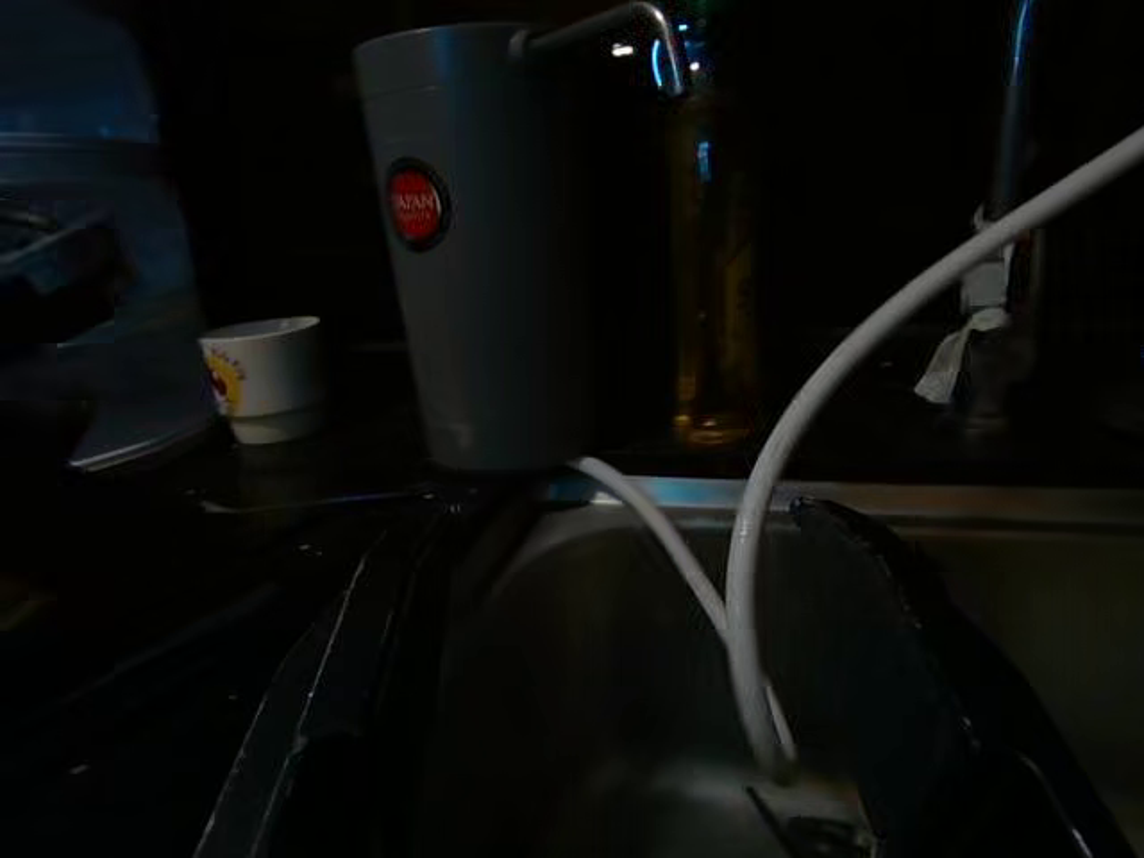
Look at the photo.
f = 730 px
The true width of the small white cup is 74 millimeters.
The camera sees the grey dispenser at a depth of 393 millimeters.
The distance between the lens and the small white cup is 512 millimeters.
